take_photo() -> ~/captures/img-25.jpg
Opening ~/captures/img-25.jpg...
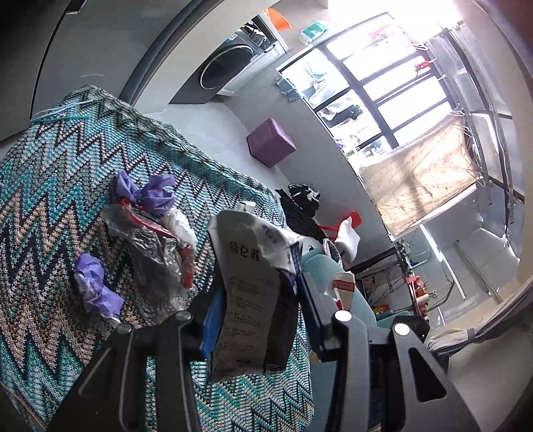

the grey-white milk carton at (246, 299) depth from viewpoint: 0.10 metres
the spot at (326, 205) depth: 2.30 metres
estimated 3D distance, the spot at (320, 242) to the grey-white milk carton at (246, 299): 2.11 metres
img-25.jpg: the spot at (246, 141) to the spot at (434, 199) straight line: 2.42 metres
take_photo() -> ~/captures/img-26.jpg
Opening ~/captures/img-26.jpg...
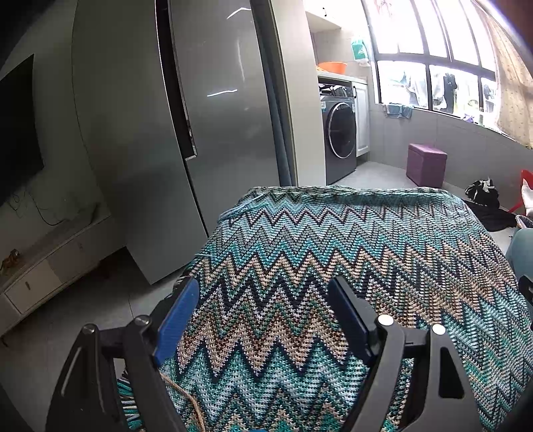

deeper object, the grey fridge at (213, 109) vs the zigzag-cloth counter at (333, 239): The grey fridge
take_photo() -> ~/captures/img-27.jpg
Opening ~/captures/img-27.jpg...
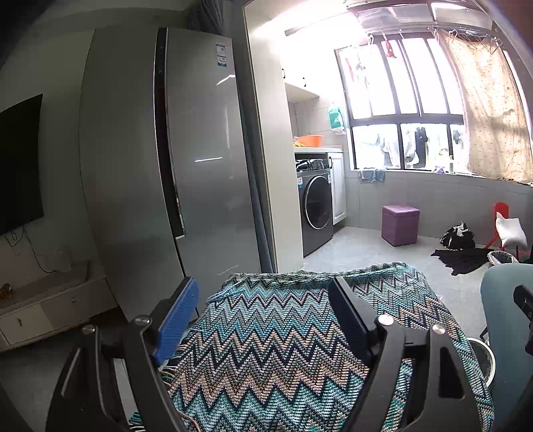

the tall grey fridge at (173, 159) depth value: 0.87 metres
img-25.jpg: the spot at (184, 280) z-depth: 0.23 metres
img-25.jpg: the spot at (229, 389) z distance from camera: 0.21 metres
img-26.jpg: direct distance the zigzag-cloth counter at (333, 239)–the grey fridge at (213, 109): 0.78 metres
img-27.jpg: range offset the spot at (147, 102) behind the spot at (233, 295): 0.19 metres
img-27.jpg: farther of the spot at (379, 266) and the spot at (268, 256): The spot at (268, 256)
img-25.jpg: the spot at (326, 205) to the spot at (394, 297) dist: 1.47 metres
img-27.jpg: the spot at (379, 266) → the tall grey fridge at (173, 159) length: 0.95 metres
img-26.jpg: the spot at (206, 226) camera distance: 0.99 metres
